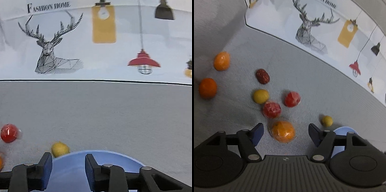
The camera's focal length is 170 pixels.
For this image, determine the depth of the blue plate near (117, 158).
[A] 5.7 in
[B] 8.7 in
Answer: B
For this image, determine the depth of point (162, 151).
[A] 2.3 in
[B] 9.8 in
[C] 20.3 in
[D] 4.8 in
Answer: B
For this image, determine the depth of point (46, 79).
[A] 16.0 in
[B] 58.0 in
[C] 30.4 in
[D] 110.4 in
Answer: A
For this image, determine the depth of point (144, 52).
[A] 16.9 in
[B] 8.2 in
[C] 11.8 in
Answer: A
